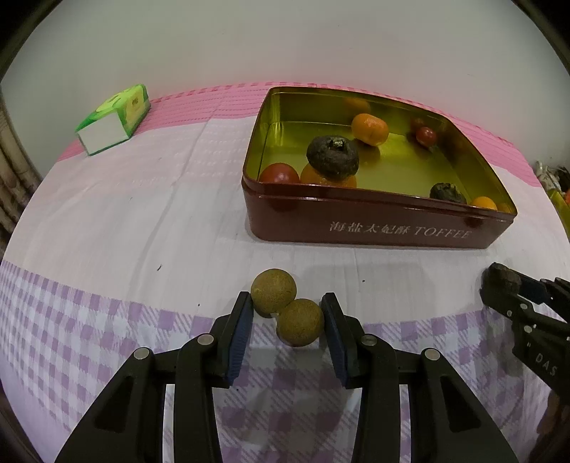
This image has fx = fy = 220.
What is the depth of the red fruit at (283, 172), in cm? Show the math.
Real size ≈ 2.5 cm
Edge pixels: (262, 172), (297, 173)
Size in the image = √((297 - 262)² + (173 - 172)²) = 35 px
Depth = focal length × real size / size in the image = 220 × 2.5 / 35 = 15.7 cm
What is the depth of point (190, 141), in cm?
22.5
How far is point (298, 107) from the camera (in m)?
0.224
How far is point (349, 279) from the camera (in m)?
0.136
